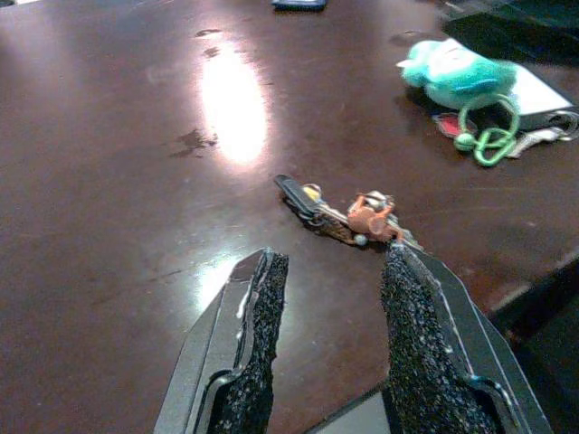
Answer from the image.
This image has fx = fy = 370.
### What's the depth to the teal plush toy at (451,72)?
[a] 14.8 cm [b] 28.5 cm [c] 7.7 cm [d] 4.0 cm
b

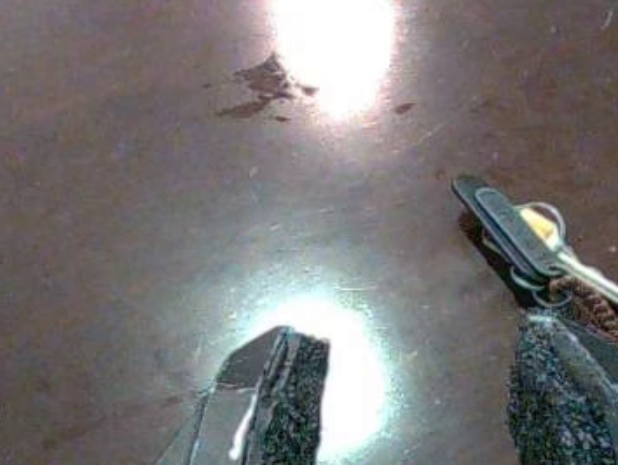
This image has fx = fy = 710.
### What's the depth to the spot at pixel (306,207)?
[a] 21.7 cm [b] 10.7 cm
a

